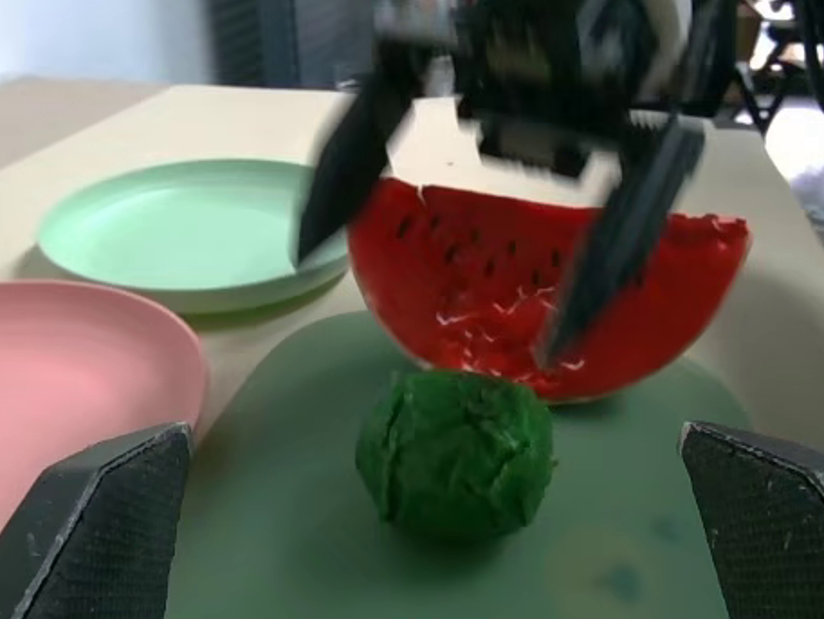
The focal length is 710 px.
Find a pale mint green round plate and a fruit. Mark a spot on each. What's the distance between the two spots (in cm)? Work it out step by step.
Pale mint green round plate: at (197, 230), depth: about 45.0 cm
Fruit: at (453, 450), depth: about 20.5 cm
Gap across the image: about 17.9 cm
Depth gap = 45.0 - 20.5 = 24.5 cm
Total distance = sqrt(gap across the image^2 + depth gap^2) = sqrt(17.9^2 + 24.5^2) = 30.3 cm
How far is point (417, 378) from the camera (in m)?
0.222
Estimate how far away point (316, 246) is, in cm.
21.0
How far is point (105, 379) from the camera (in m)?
0.312
